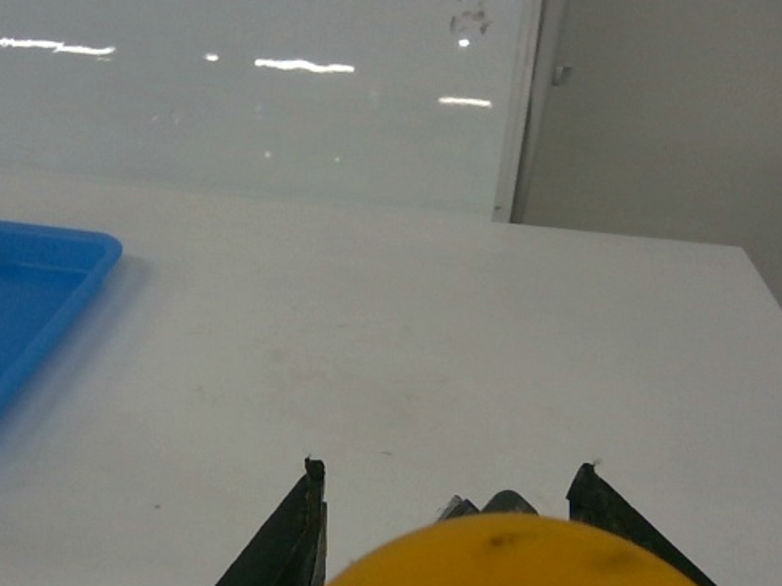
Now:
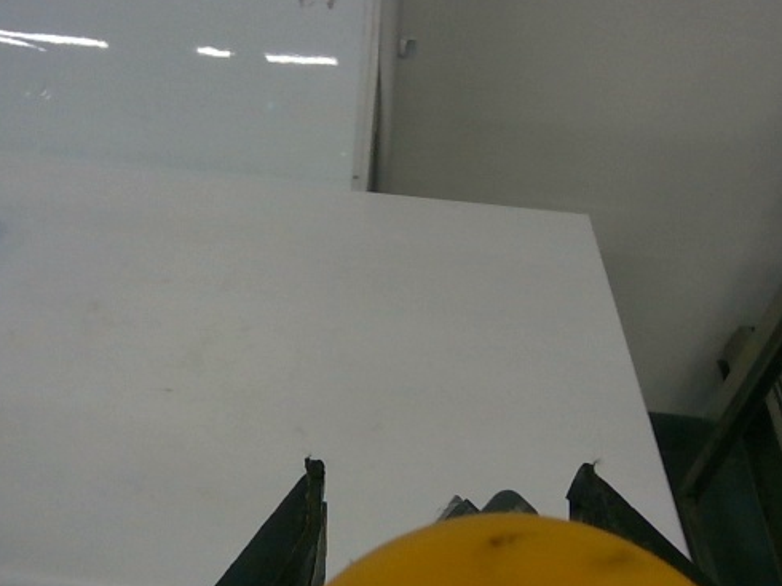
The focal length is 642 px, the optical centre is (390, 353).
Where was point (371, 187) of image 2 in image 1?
[512, 218]
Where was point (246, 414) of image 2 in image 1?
[479, 480]
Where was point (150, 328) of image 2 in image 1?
[345, 381]
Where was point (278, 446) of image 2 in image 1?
hidden
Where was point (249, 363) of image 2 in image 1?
[462, 420]
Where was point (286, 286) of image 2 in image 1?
[469, 331]
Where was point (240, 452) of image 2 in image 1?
hidden
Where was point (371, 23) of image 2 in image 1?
[526, 49]
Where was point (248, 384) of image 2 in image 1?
[468, 445]
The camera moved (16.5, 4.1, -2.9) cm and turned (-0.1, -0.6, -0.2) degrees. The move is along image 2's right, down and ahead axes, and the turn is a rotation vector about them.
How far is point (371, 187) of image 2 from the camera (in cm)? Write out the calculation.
In image 1: (512, 218)
Lens distortion: small
Corrected for the turn = (512, 218) rotated by (0.1, 0.6, 0.2) degrees = (520, 217)
Shift in x = 520 - 371 = 149 px
Pixels from centre = 520 - 390 = 130 px
Depth = (focal length * move right - pixels from centre * move ahead) / shift = (642 * 16.5 - 130 * (-2.9)) / 149 = (10593 - (-377)) / 149 = 10970 / 149 = 73.6 cm
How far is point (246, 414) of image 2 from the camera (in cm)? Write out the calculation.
In image 1: (479, 480)
Lens distortion: small
Corrected for the turn = (479, 480) rotated by (0.1, 0.6, 0.2) degrees = (485, 479)
Shift in x = 485 - 246 = 239 px
Pixels from centre = 485 - 390 = 95 px
Depth = (focal length * move right - pixels from centre * move ahead) / shift = (642 * 16.5 - 95 * (-2.9)) / 239 = (10593 - (-275.5)) / 239 = 10868.5 / 239 = 45.5 cm
